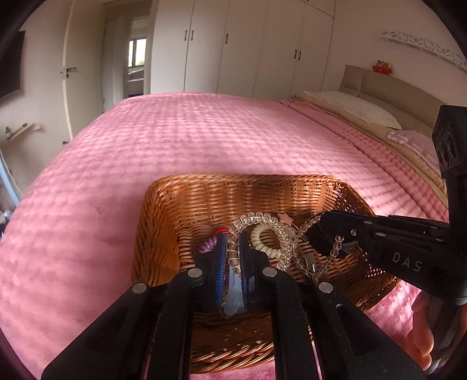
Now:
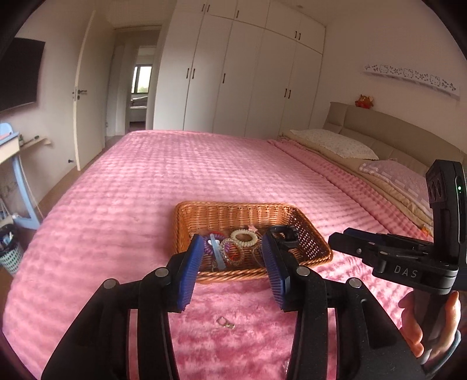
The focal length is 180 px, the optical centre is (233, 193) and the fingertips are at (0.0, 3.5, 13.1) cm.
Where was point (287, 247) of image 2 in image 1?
[344, 252]
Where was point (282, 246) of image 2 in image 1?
[339, 251]
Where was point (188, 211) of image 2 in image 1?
[173, 193]
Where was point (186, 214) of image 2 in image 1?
[169, 199]
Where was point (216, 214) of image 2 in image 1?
[224, 197]
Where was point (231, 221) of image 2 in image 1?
[250, 206]
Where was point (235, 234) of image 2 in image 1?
[259, 231]
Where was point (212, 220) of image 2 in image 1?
[217, 207]
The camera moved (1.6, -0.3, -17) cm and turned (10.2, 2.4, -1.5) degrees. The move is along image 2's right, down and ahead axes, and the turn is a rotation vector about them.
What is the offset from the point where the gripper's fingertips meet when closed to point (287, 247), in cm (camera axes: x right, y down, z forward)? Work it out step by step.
In image 1: (344, 252)
Lens distortion: too large to triangulate
Depth ≈ 33.6 cm
Right of the camera ≈ 10.7 cm
Down from the camera ≈ 10.7 cm
From the fingertips = (right, down, depth) − fingertips = (10.7, 10.7, 33.6) − (0.0, 3.5, 13.1) = (10.7, 7.2, 20.5) cm
Is that point where the fingertips would close? no
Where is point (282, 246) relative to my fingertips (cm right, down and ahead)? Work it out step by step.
In image 1: (339, 251)
Lens distortion: too large to triangulate
Depth ≈ 33.7 cm
Right of the camera ≈ 9.8 cm
Down from the camera ≈ 10.4 cm
From the fingertips = (right, down, depth) − fingertips = (9.8, 10.4, 33.7) − (0.0, 3.5, 13.1) = (9.8, 6.9, 20.6) cm
Is that point where the fingertips would close? no
